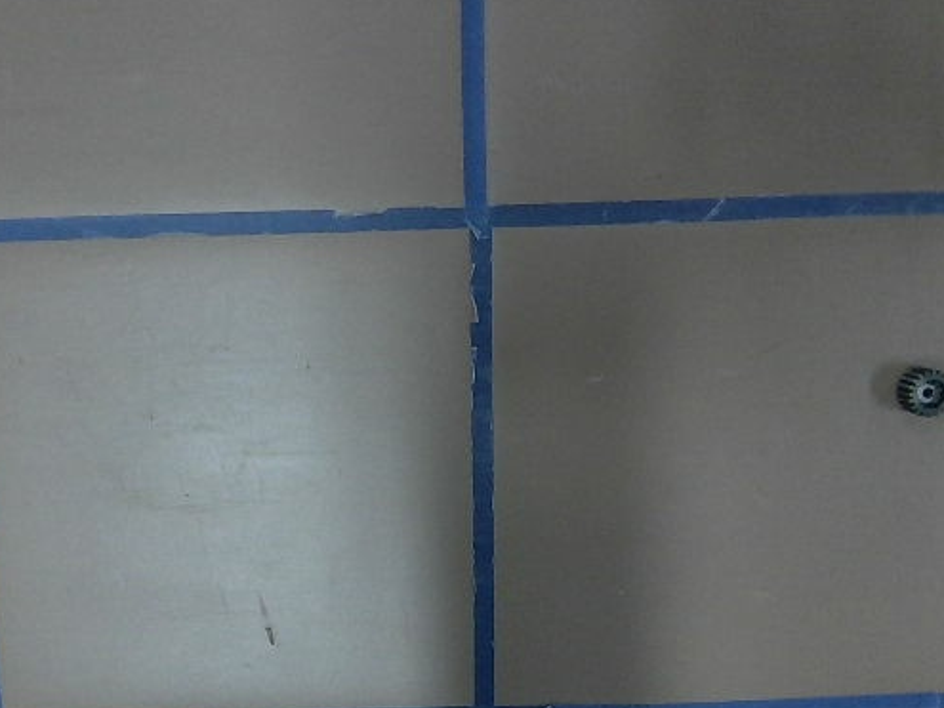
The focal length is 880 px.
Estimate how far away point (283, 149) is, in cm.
38.6
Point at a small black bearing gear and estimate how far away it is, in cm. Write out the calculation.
Location: (925, 390)
Edge pixels: (923, 367), (923, 416)
Size in pixels = 416 - 367 = 49 px
Real size ~ 2.2 cm
Distance = focal length * real size / size in pixels = 880 * 2.2 / 49 = 39.5 cm
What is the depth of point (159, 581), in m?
0.423
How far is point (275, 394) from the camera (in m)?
0.406
